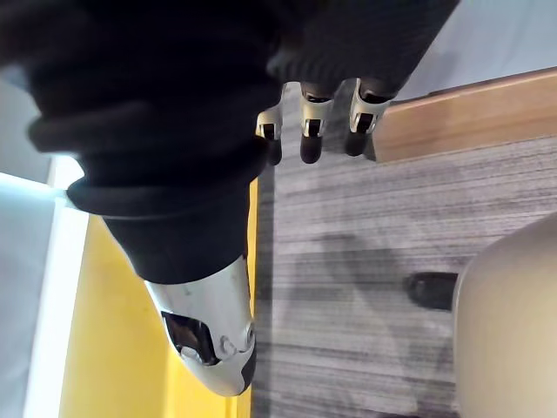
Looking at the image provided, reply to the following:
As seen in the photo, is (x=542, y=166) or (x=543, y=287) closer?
(x=543, y=287)

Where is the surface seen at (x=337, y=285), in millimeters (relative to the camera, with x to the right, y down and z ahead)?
(143, 147, 577)

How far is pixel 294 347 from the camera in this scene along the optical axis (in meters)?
0.58

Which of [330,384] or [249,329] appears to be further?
[330,384]

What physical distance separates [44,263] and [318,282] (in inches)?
31.98

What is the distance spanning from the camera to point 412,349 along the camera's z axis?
0.50m

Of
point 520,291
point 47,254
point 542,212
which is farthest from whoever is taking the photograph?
point 47,254

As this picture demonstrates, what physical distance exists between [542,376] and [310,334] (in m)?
0.51

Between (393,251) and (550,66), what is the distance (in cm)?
36.4

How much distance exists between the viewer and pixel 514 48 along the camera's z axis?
32.5cm

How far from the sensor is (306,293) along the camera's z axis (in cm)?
59.9

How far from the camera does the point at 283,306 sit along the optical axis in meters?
0.61

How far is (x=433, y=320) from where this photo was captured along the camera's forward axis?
1.623 ft

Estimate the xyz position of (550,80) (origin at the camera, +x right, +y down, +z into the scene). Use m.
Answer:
(0.403, -0.199, 0.371)

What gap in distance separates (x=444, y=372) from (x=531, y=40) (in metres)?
0.52

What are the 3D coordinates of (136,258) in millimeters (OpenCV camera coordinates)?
(-27, 8, 53)

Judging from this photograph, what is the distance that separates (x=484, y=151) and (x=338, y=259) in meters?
0.36

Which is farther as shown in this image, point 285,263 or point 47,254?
point 47,254

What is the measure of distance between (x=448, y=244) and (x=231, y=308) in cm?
57.2

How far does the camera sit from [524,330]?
0.12 m

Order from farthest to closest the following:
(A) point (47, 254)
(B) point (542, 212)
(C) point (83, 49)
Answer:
(A) point (47, 254), (B) point (542, 212), (C) point (83, 49)

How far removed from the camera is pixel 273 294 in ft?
2.07

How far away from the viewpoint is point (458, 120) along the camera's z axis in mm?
458
